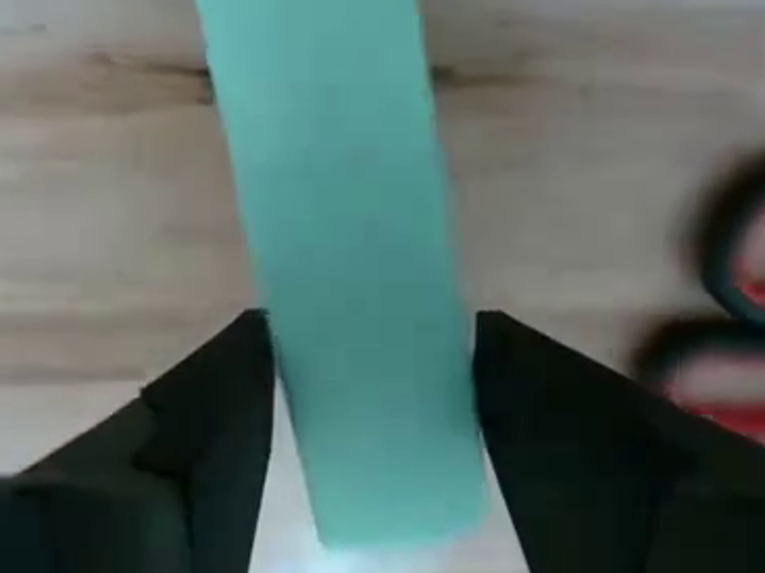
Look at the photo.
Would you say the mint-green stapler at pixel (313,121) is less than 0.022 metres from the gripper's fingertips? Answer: No.
